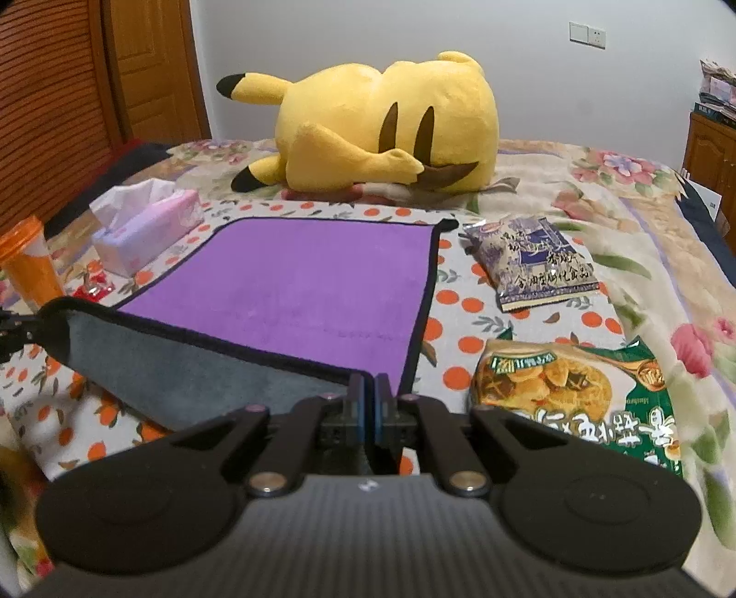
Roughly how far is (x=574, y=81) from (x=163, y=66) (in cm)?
197.6

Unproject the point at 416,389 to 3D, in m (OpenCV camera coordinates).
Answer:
(0.032, 0.059, 0.227)

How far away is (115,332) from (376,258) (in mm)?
254

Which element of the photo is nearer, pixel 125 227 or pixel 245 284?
pixel 245 284

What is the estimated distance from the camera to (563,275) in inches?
11.42

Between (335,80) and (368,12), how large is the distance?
3.706 ft

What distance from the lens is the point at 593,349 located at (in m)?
0.20

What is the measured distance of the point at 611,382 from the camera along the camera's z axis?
16.7 centimetres

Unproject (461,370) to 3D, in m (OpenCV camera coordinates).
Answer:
(0.065, 0.048, 0.235)

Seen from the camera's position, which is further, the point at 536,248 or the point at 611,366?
the point at 536,248

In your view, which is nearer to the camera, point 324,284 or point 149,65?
point 324,284

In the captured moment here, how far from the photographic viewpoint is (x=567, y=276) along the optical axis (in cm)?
29.0

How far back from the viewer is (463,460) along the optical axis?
63 mm

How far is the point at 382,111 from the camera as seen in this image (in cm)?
46.4

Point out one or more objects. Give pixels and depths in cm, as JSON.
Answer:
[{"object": "purple snack bag", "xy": [534, 262], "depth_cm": 29.2}, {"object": "green snack bag", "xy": [580, 400], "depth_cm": 16.3}]

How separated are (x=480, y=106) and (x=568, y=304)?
0.32 metres

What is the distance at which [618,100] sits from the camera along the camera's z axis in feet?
3.28

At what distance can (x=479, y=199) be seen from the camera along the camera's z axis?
506 millimetres
